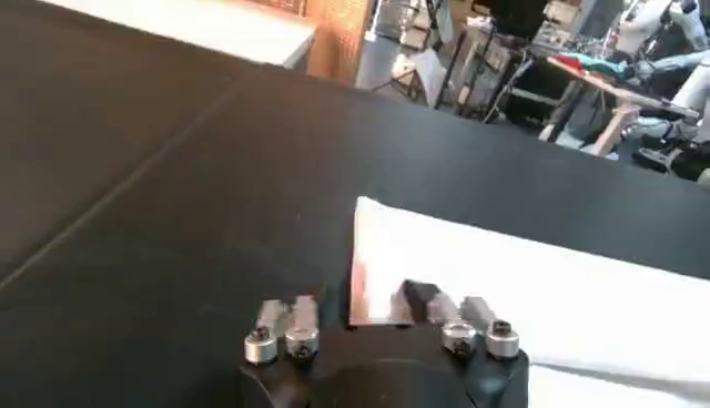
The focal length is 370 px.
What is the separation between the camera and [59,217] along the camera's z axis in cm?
23.7

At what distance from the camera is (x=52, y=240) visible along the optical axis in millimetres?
223
